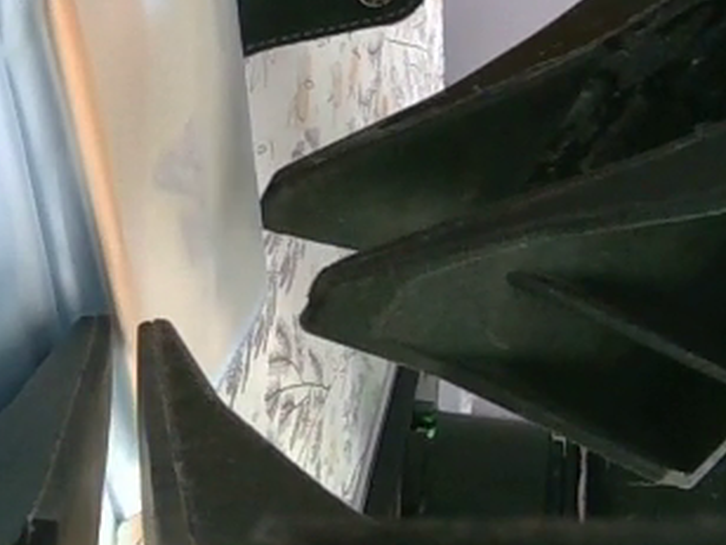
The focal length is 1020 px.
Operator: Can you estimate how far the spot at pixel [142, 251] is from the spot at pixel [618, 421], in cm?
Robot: 10
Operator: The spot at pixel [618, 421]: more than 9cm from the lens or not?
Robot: yes
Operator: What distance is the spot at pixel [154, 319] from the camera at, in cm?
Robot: 15
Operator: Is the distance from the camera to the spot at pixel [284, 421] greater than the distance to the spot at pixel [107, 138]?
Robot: yes
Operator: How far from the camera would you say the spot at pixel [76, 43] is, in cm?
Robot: 12
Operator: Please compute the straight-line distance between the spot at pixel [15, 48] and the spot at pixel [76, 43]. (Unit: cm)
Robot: 1
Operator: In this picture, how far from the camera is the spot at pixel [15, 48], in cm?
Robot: 12
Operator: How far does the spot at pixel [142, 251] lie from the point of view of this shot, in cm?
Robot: 15
